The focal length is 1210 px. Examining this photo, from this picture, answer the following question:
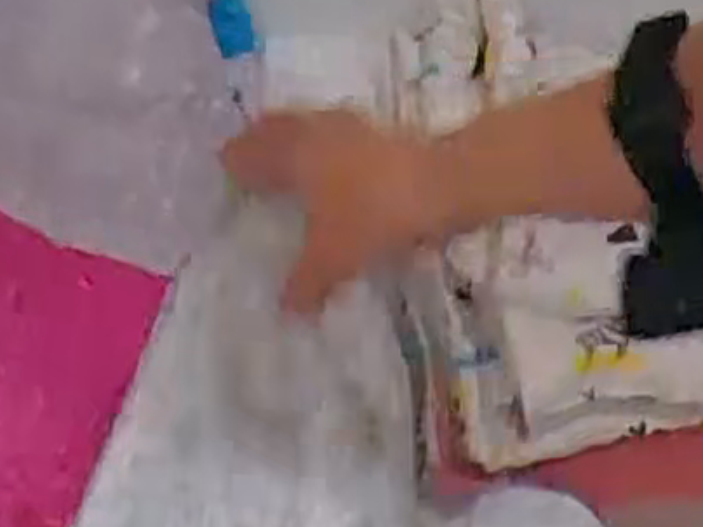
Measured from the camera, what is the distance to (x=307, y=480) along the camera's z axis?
65.7cm

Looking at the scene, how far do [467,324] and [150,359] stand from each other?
1.072 feet

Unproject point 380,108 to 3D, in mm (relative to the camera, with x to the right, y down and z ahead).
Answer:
(28, -138, 1107)

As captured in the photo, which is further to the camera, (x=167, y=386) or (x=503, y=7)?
(x=503, y=7)

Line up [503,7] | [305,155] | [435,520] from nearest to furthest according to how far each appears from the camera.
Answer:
[305,155] → [435,520] → [503,7]

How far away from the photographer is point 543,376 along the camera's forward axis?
85.5cm

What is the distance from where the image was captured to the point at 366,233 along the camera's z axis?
609mm

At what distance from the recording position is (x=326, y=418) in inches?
26.35

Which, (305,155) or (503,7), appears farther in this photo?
(503,7)

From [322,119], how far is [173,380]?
15.5cm

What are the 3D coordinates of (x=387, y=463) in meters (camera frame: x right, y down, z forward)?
(0.020, 0.112, 0.682)

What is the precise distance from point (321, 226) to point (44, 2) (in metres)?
0.502

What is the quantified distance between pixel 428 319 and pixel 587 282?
0.120 metres

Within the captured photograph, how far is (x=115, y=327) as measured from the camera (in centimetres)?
83.4

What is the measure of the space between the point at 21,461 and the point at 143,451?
0.795 ft

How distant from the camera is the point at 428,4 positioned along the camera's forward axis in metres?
1.045

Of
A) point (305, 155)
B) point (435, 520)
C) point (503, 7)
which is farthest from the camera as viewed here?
point (503, 7)

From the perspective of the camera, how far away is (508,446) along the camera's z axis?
0.865 m

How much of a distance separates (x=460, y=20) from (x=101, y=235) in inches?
14.05

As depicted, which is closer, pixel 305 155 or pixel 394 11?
pixel 305 155

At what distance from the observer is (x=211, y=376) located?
2.080 feet

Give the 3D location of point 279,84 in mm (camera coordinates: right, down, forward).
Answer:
(-59, -154, 1080)

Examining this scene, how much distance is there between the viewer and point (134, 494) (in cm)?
59.2
